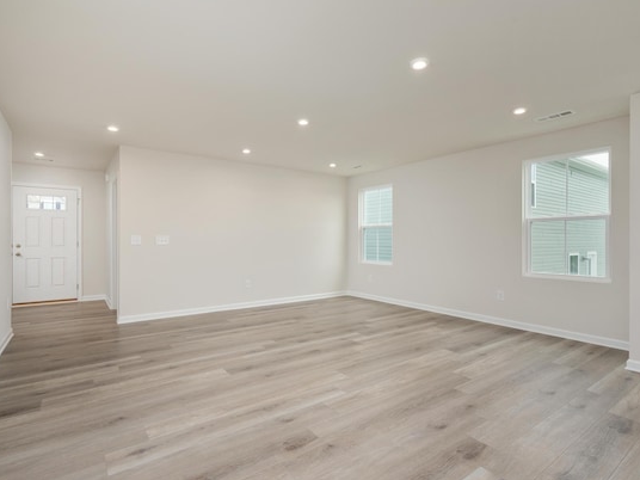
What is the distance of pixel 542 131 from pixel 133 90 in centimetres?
459

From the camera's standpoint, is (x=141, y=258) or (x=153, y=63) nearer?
(x=153, y=63)

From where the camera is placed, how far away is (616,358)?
344 centimetres

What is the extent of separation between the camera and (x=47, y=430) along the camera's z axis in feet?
6.75

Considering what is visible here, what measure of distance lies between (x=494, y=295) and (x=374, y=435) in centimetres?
355

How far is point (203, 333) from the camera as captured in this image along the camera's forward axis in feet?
13.9

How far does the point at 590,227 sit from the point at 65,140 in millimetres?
6732

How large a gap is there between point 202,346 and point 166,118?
8.34 feet

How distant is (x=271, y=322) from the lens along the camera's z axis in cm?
480

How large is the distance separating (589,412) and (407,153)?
394 centimetres

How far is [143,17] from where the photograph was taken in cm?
205

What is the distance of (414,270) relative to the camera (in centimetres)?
596

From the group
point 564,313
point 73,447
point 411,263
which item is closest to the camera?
point 73,447

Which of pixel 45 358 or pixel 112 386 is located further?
pixel 45 358

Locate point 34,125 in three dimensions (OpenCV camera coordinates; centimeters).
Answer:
(-340, -135, 399)

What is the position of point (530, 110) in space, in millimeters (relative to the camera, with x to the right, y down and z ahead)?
(2162, -1332, 3572)

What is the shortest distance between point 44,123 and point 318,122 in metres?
3.18

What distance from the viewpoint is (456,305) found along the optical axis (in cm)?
532

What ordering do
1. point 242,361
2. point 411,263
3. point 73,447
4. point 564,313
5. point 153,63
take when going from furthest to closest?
1. point 411,263
2. point 564,313
3. point 242,361
4. point 153,63
5. point 73,447

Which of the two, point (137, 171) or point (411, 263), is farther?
point (411, 263)

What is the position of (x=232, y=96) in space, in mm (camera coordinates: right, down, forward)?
(-821, -1341, 3177)

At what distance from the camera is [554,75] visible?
2.84m

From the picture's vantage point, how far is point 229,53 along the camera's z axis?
2.45 meters
